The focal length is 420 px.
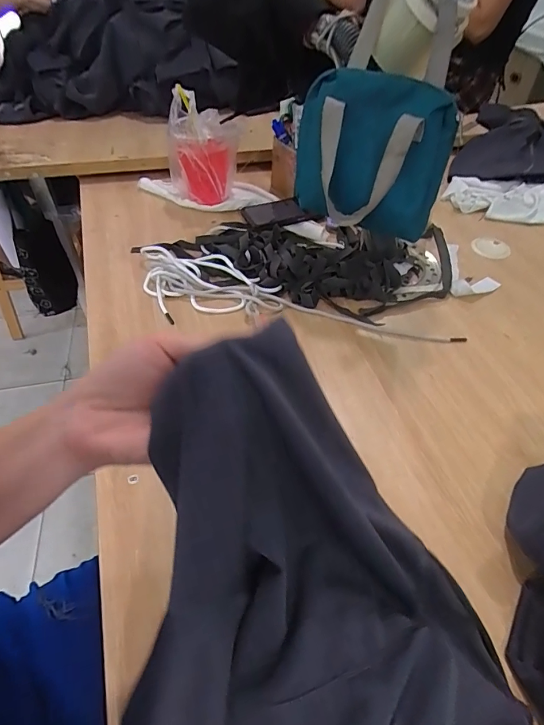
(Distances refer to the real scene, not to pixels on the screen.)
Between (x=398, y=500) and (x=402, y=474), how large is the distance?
0.097 ft

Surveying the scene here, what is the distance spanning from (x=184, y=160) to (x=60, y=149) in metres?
0.353

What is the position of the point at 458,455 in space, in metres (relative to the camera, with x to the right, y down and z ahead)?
(0.211, 0.106, 0.477)

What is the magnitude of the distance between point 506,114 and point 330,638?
1.242m

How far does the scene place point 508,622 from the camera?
0.367 metres

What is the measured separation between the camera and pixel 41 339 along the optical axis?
5.306 ft

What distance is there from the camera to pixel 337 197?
1.844 ft

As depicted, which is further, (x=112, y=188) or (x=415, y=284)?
(x=112, y=188)

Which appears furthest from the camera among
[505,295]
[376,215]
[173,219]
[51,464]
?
[173,219]

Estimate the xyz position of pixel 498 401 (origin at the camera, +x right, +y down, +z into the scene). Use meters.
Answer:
(0.289, 0.049, 0.535)

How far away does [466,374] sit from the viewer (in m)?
0.560

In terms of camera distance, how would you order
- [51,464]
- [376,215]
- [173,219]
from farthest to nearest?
[173,219], [376,215], [51,464]

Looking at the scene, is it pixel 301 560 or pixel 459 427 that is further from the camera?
pixel 459 427

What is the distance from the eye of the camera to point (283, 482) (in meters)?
0.236

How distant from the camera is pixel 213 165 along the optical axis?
811 mm

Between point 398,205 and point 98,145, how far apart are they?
2.478ft

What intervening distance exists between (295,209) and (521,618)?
0.722 metres

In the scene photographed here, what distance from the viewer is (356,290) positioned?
650mm

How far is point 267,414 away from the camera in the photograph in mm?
217

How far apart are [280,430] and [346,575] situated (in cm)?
14.4

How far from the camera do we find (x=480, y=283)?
2.244ft

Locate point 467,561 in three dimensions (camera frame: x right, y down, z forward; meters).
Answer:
(0.189, 0.192, 0.404)

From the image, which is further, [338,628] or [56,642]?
[56,642]
